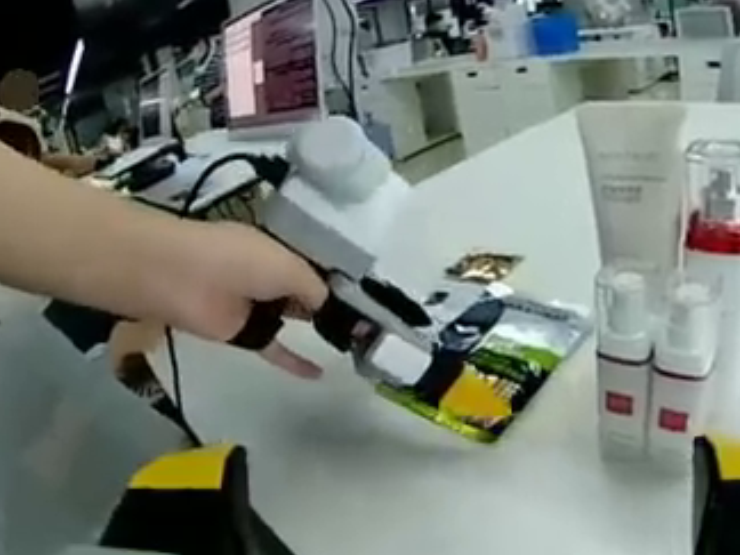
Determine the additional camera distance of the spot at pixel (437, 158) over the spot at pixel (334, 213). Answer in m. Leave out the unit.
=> 3.230
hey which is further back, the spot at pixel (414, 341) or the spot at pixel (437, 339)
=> spot at pixel (437, 339)
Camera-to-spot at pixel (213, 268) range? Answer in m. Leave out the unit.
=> 0.244
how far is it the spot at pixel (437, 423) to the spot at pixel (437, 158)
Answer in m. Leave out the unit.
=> 3.348
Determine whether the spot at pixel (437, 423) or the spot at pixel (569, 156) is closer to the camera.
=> spot at pixel (437, 423)
